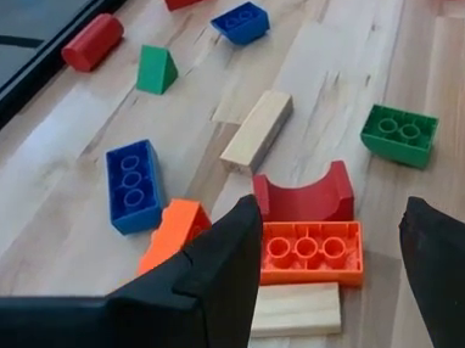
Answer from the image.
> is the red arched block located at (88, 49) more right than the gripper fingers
Nope.
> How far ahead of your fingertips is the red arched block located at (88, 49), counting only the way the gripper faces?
About 29.3 centimetres.
